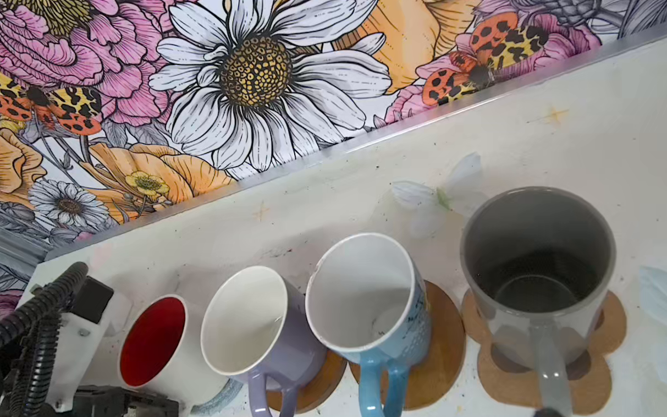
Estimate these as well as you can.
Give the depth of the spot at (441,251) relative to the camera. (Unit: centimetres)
~36.9cm.
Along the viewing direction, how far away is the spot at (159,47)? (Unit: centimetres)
~44.7cm.
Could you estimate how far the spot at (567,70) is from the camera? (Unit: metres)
~0.418m.
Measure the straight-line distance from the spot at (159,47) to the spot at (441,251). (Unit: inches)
~15.3in.
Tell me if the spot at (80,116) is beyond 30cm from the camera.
Yep.
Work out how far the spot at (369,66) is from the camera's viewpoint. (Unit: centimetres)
~46.2cm.
